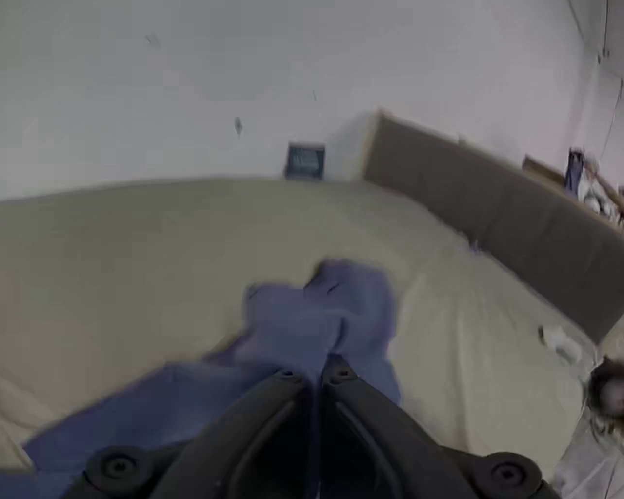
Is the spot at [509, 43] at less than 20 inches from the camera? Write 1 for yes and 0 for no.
0

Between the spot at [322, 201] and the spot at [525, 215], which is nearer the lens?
The nearer one is the spot at [525, 215].

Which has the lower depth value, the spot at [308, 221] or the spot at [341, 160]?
That's the spot at [308, 221].

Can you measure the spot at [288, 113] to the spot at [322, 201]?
15.0 inches or so.

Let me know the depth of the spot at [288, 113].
Looks like 38.1 inches.

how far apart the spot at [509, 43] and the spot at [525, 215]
About 66.4 inches apart.

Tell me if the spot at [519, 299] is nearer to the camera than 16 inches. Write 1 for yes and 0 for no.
0

